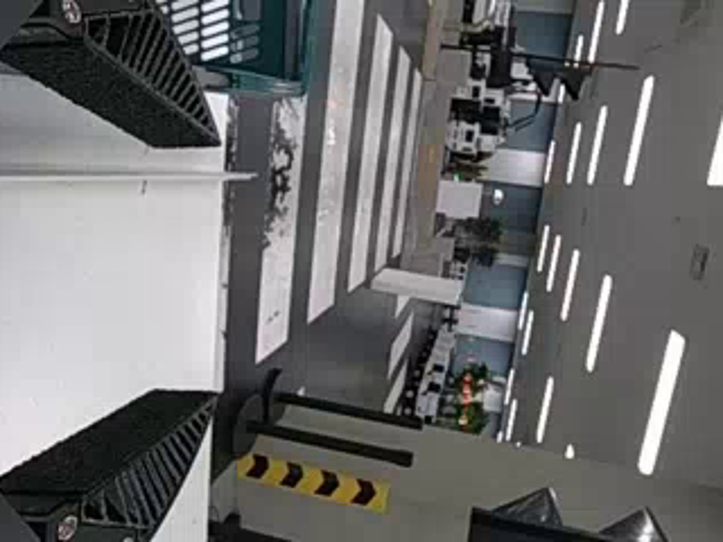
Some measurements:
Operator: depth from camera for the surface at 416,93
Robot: 578.2 centimetres
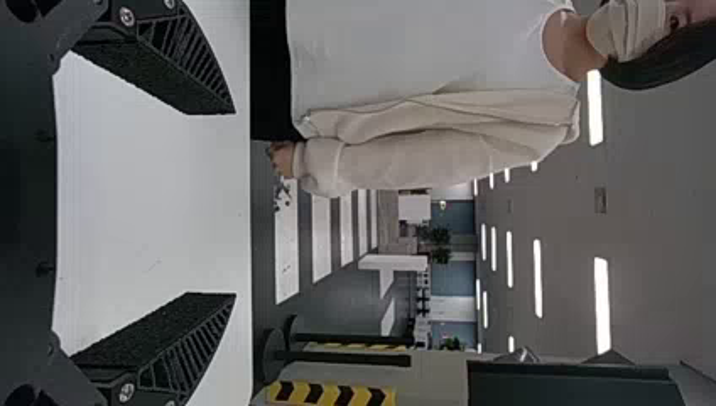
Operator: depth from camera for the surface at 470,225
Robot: 1054.1 centimetres
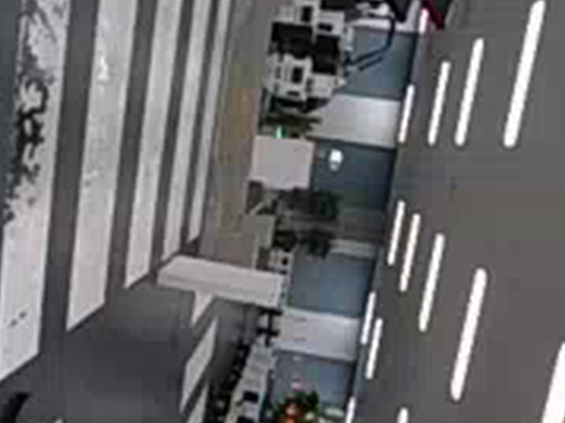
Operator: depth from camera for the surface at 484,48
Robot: 837.7 centimetres
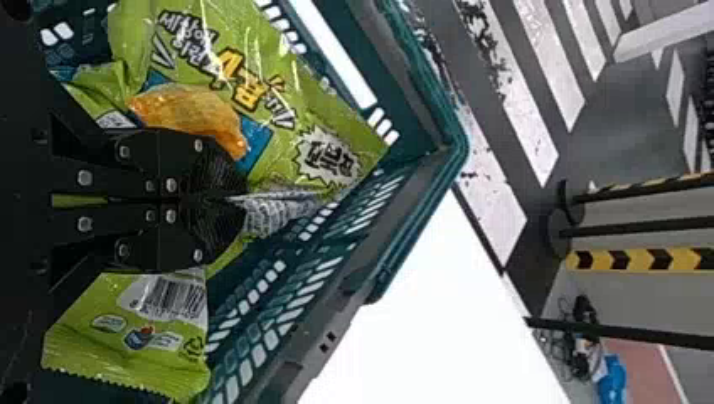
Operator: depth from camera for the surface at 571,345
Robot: 216.1 centimetres
